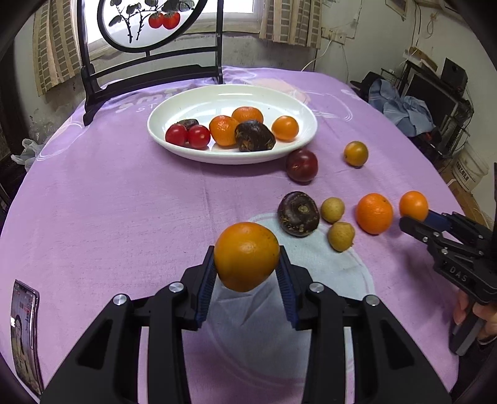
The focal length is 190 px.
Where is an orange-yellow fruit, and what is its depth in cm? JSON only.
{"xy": [247, 249], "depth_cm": 9.5}
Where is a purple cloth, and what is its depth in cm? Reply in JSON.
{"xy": [107, 215], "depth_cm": 17.2}
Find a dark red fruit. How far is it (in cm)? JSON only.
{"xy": [301, 162], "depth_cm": 20.1}
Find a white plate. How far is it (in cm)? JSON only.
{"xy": [201, 104], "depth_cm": 31.7}
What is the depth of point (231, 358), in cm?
10.7
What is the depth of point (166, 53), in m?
0.31
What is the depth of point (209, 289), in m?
0.09
